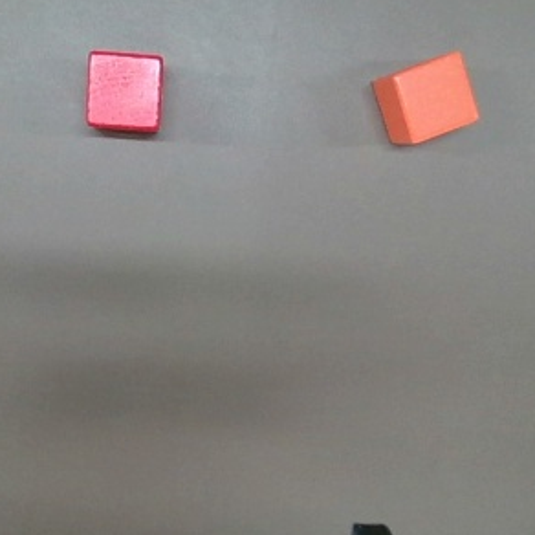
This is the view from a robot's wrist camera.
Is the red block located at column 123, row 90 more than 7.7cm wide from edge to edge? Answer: no
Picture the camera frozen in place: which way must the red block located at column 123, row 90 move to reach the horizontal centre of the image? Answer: right
